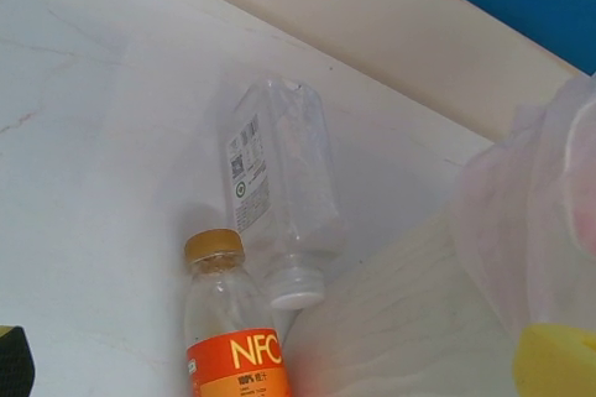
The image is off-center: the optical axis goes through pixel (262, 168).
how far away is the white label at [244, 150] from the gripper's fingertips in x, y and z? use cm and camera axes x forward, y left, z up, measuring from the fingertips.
[28.1, 1.6, 4.9]
